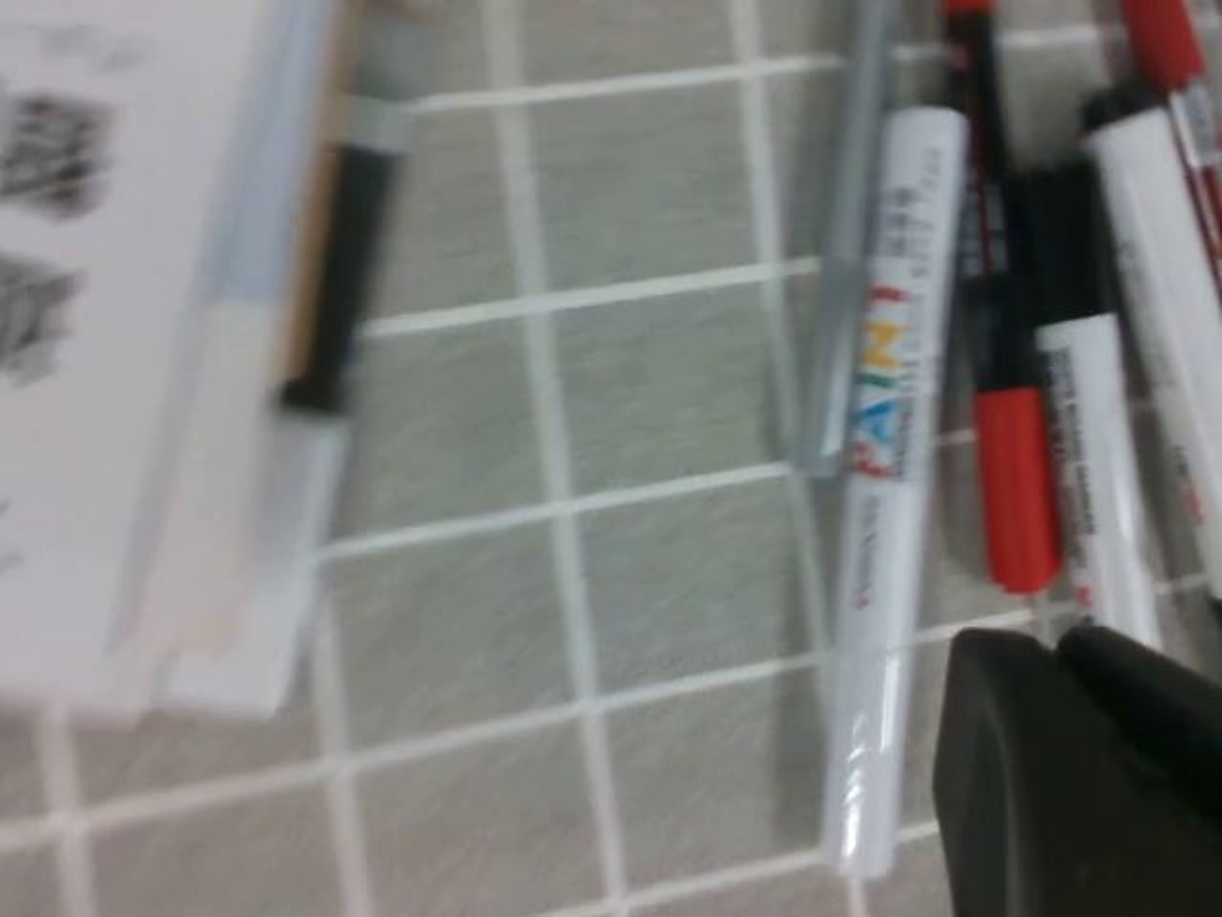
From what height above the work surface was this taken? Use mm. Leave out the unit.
222

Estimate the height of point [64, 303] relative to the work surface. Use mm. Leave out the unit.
20

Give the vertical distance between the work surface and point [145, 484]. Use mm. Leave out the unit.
21

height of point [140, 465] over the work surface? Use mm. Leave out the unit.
21

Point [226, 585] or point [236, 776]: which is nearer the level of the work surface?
point [236, 776]

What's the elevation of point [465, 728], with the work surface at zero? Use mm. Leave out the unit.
0

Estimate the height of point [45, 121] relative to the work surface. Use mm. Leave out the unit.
18

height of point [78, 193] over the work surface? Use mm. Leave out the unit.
19

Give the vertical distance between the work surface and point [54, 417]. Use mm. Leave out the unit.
20

